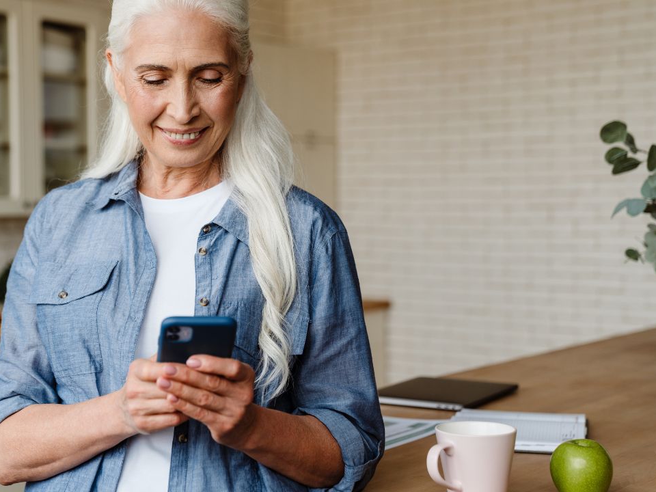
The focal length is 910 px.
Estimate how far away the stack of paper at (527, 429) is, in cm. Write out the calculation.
Opposite edges: (450, 419), (587, 425)
Physical span ≈ 28.1 cm
Apparent span = sqrt((587 - 450)^2 + (425 - 419)^2) = 137 px
Distance = focal length * physical span / apparent span = 910 * 28.1 / 137 = 186.6 cm
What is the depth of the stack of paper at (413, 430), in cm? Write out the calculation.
Opposite edges: (383, 420), (445, 420)
Physical span ≈ 13.2 cm
Apparent span = 445 - 383 = 62 px
Distance = focal length * physical span / apparent span = 910 * 13.2 / 62 = 193.7 cm
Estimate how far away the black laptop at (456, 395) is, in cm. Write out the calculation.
Opposite edges: (380, 388), (500, 398)
Physical span ≈ 29.7 cm
Apparent span = sqrt((500 - 380)^2 + (398 - 388)^2) = 120 px
Distance = focal length * physical span / apparent span = 910 * 29.7 / 120 = 225.2 cm
